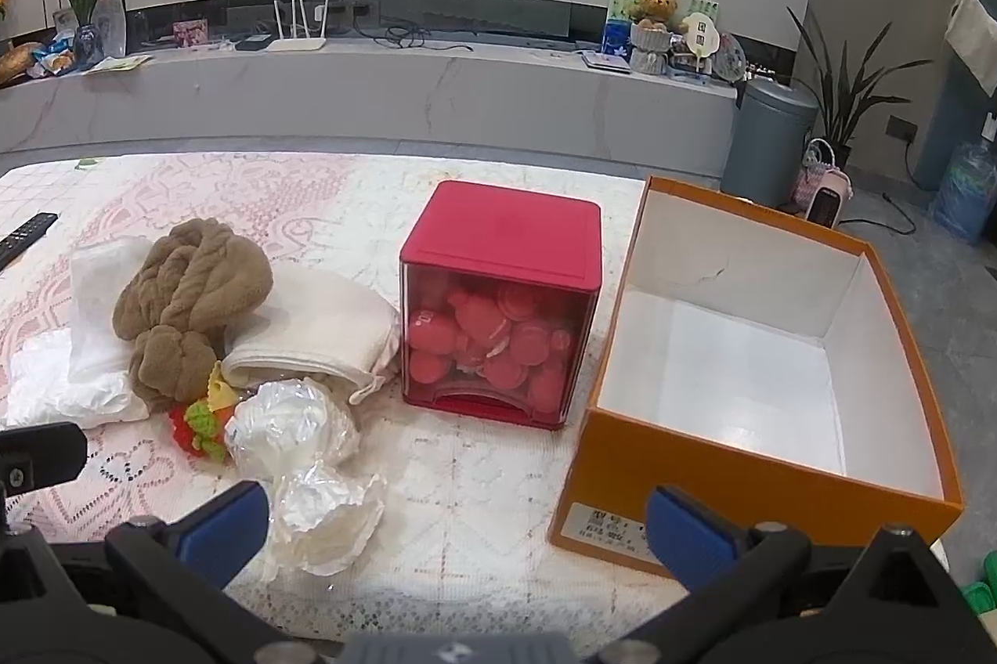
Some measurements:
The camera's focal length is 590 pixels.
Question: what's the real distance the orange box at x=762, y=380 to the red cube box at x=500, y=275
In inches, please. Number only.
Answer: 10.1

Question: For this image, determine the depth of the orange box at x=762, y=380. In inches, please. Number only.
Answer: 17.0

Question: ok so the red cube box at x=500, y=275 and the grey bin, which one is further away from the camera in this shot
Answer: grey bin

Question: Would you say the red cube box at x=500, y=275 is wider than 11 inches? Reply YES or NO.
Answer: NO

